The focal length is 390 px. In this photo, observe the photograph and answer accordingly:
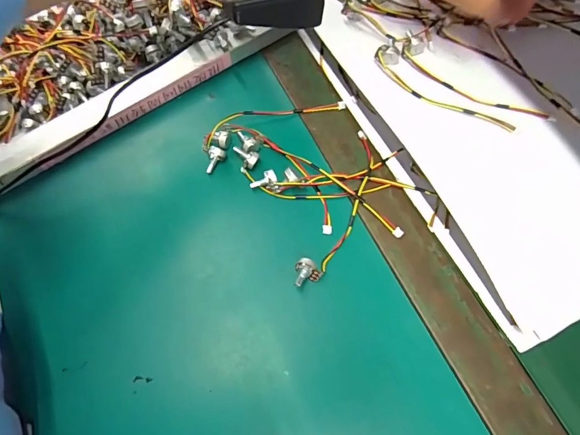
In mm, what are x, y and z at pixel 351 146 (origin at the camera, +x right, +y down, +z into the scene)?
(60, -68, 375)

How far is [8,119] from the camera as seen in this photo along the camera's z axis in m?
0.380

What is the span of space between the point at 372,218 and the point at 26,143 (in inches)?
12.57

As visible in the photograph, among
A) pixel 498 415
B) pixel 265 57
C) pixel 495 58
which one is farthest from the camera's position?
pixel 265 57

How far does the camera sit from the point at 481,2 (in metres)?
0.311

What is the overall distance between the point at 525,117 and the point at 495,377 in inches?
8.75

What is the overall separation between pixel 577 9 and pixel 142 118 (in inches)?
17.82

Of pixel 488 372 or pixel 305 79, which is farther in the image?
pixel 305 79

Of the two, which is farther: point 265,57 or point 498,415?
point 265,57

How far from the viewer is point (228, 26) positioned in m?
0.398

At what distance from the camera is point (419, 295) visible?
0.319 m

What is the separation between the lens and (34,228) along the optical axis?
0.356 m

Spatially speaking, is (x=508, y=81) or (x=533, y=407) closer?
(x=533, y=407)

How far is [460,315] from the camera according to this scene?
310 millimetres

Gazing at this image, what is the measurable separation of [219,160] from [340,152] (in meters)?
0.115

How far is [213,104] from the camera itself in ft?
1.312

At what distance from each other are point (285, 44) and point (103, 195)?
25.0cm

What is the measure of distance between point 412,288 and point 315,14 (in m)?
0.228

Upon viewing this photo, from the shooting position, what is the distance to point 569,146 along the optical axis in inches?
13.32

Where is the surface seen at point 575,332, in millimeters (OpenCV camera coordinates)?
(236, 95, 321)

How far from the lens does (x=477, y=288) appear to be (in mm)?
336

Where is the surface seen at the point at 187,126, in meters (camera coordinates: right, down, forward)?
(-0.102, -0.091, 0.387)

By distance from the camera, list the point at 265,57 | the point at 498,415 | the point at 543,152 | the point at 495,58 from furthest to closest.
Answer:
1. the point at 265,57
2. the point at 495,58
3. the point at 543,152
4. the point at 498,415
